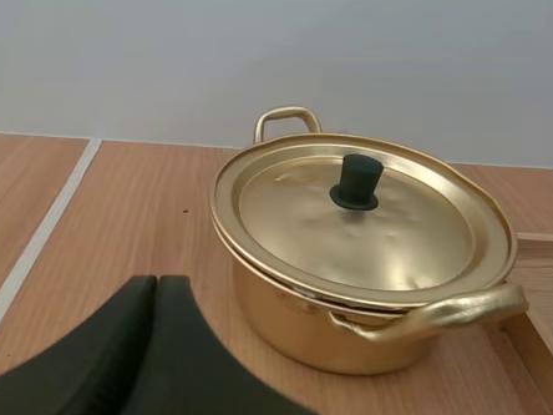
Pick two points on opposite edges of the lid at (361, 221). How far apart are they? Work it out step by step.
Real size ≈ 16.4 cm
Opposite edges: (213, 195), (514, 249)
Size in the image = √((514 − 213)² + (249 − 195)²) = 306 px
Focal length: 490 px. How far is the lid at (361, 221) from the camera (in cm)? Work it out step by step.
Depth = focal length × real size ÷ size in the image = 490 × 16.4 ÷ 306 = 26.3 cm
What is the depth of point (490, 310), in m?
0.19
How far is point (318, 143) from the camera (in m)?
0.34
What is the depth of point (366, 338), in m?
0.22
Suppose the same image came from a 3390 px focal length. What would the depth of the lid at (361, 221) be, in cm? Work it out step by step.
Depth = focal length × real size ÷ size in the image = 3390 × 16.4 ÷ 306 = 181.7 cm
